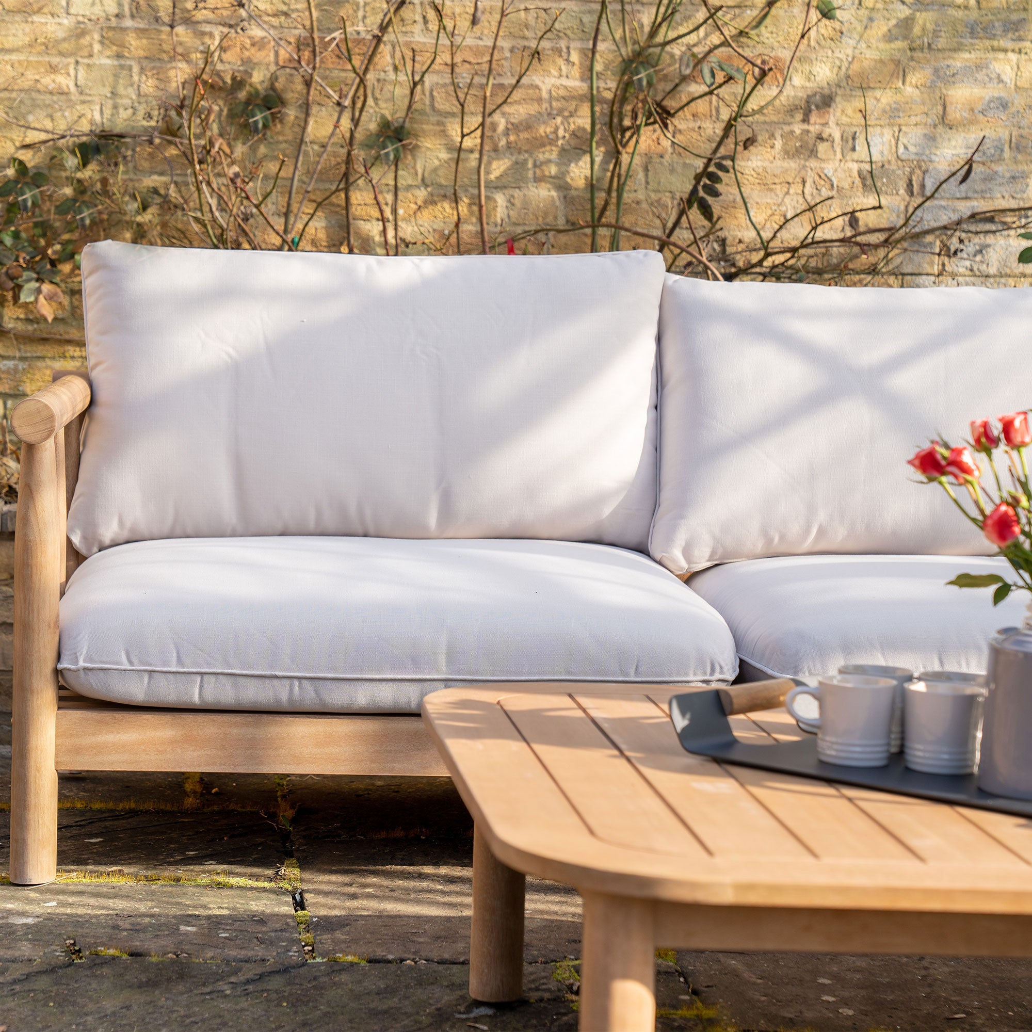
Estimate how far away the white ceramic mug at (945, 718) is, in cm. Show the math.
Edges: (945, 680), (945, 774)
Real span: about 11.1 cm
Span in the image = 774 - 680 = 94 px
Focal length: about 3870 px
Distance = focal length * real span / span in the image = 3870 * 11.1 / 94 = 457.0 cm
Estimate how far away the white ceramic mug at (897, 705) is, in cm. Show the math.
Edges: (891, 665), (891, 753)
Real span: about 10.4 cm
Span in the image = 753 - 665 = 88 px
Distance = focal length * real span / span in the image = 3870 * 10.4 / 88 = 457.4 cm
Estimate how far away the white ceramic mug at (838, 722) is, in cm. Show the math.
Edges: (785, 704), (892, 704)
Real span: about 12.6 cm
Span in the image = 892 - 785 = 107 px
Distance = focal length * real span / span in the image = 3870 * 12.6 / 107 = 455.7 cm
